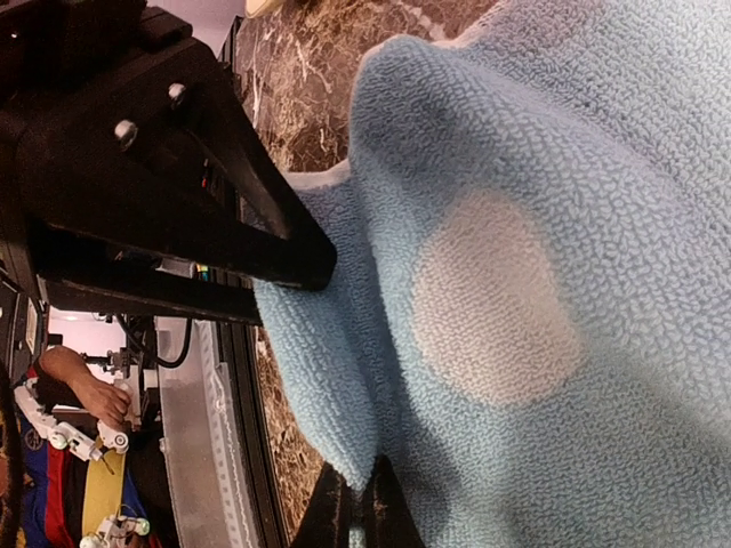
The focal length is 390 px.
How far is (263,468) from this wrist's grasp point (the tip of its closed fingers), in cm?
14.7

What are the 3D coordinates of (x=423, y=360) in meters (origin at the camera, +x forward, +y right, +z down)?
(0.085, 0.015, 0.019)

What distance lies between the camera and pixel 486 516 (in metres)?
0.071

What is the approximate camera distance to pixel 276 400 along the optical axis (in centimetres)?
19.8

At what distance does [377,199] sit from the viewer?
99 millimetres

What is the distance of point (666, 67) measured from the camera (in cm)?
4.8

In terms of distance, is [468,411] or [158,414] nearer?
[468,411]

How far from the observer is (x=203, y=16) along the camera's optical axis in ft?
1.313

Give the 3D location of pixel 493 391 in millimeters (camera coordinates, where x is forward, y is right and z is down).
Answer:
(71, 27, 23)

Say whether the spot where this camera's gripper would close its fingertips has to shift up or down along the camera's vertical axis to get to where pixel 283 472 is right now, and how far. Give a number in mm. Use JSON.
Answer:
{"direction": "down", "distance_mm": 54}

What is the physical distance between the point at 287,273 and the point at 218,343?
0.744 ft

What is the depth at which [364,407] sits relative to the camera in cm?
8.5

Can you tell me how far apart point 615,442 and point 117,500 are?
104.5 centimetres

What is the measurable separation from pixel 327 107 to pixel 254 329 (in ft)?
0.446

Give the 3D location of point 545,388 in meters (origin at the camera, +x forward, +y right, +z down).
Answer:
(0.063, 0.035, 0.021)

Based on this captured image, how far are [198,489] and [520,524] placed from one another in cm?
39.8

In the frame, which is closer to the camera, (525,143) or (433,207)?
(525,143)

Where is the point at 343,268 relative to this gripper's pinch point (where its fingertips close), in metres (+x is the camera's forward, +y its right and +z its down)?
(0.012, -0.003, -0.054)

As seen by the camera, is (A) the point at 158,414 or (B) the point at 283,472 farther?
(A) the point at 158,414

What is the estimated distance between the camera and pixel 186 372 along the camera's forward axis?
391 millimetres

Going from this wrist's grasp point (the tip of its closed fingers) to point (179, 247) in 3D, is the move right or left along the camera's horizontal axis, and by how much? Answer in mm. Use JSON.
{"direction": "left", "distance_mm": 38}

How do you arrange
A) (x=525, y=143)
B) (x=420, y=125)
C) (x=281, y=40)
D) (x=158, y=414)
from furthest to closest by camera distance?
(x=158, y=414)
(x=281, y=40)
(x=420, y=125)
(x=525, y=143)

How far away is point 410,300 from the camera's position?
8.9 cm

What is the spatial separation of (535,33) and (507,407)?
0.078 meters

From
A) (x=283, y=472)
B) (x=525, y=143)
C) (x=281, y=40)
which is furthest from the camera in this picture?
(x=281, y=40)

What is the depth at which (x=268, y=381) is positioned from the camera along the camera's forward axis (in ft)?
0.684

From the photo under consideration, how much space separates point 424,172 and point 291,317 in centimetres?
4.7
